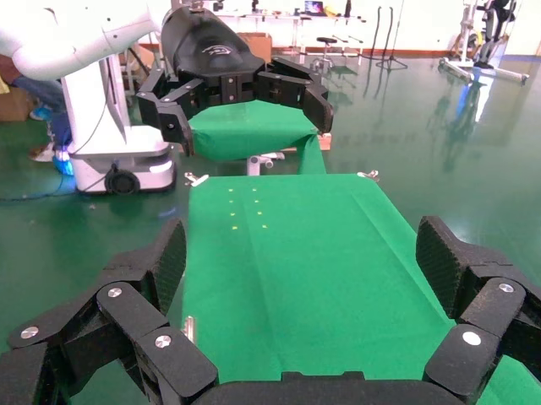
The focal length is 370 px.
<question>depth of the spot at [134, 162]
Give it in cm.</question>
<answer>It's 197.0 centimeters away.</answer>
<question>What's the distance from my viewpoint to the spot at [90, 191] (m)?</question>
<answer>It's about 1.966 meters away.</answer>
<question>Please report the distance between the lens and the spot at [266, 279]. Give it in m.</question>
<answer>0.758 meters or so.</answer>
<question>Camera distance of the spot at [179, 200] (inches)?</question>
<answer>I'd say 76.8 inches.</answer>
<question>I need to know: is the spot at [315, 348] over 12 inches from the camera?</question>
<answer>yep</answer>
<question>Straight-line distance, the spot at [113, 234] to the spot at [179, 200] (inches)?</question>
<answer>Around 14.8 inches, point to point.</answer>
